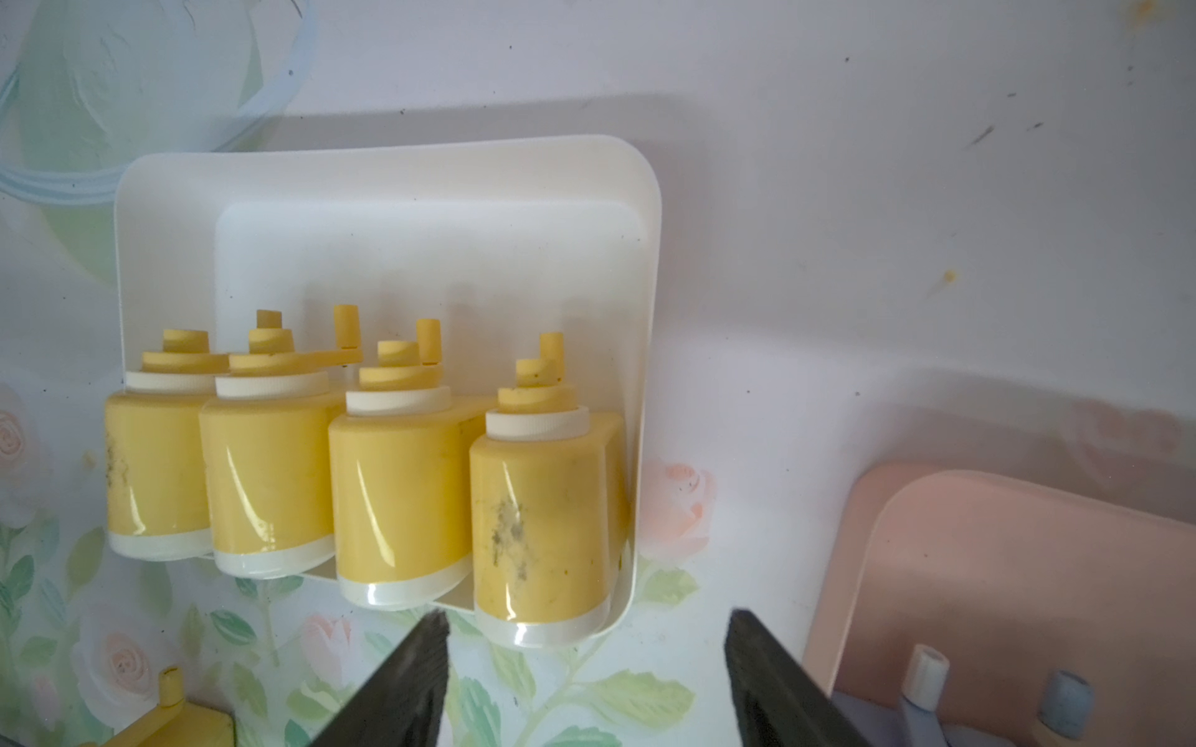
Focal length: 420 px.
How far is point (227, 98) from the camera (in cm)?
23.7
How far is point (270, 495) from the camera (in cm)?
15.1
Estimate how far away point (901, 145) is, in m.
0.169
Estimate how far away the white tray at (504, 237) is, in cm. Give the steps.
Physical size ≈ 26.9 cm
Edges: (119, 286), (650, 328)
Size in pixels = √((650 − 119)² + (328 − 286)²) = 533 px
Distance from the camera = focal length × physical size / size in pixels = 420 × 26.9 / 533 = 21.2 cm
